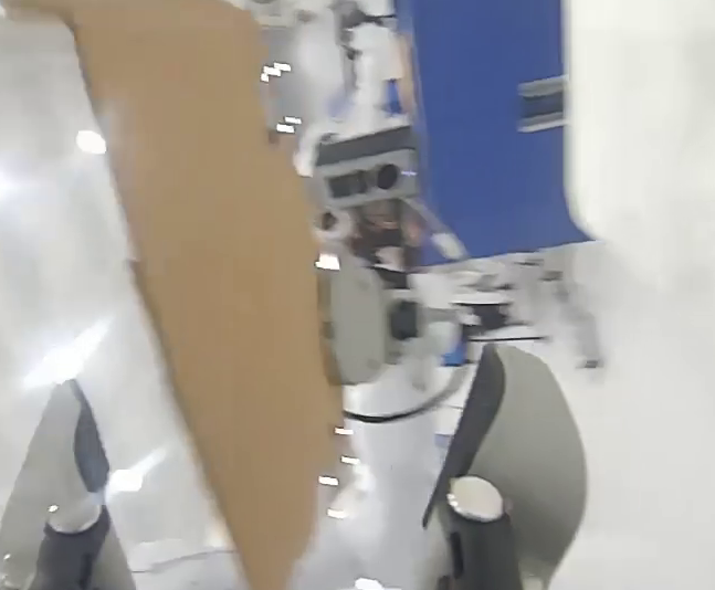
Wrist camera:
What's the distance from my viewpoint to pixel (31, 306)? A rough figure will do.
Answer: 437 cm or so.
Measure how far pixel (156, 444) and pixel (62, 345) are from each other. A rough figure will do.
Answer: approx 145 cm
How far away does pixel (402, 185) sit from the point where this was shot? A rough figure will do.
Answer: Its depth is about 35 cm.
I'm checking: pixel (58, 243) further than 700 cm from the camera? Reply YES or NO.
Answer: NO
